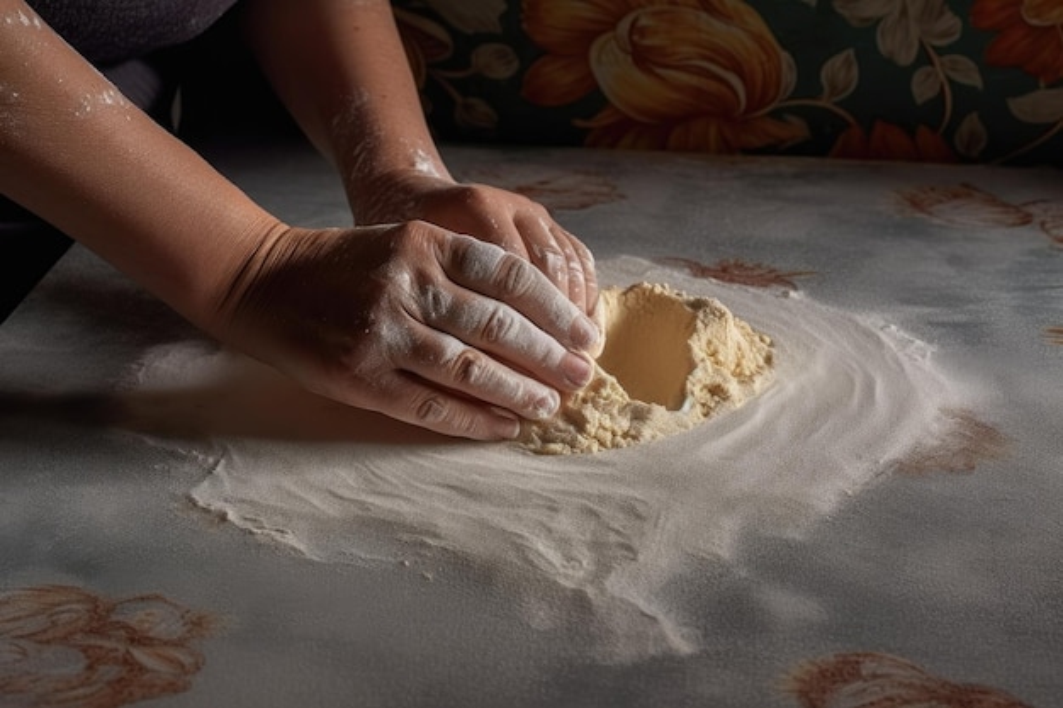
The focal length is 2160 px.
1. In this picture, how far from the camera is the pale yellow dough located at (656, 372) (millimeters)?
about 991 millimetres
